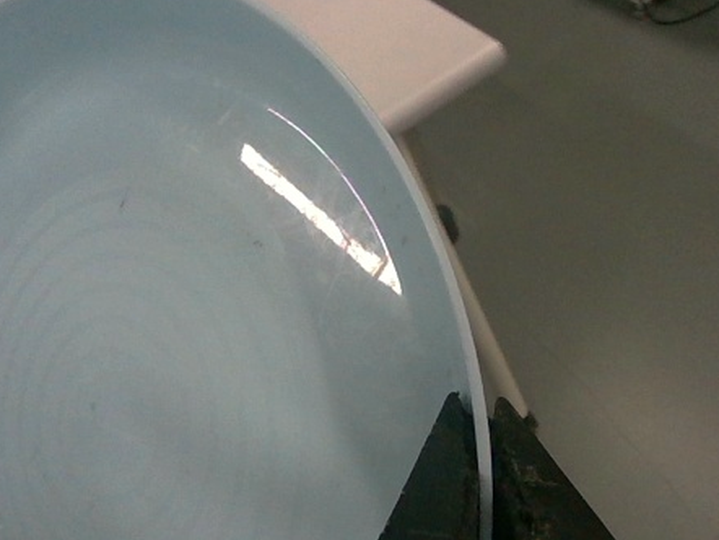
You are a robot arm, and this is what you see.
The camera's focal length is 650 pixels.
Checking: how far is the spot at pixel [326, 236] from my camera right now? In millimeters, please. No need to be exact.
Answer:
Approx. 119 millimeters
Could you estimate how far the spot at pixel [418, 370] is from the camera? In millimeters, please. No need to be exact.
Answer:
Approx. 101 millimeters
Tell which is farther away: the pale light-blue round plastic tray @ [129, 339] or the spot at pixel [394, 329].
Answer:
The pale light-blue round plastic tray @ [129, 339]
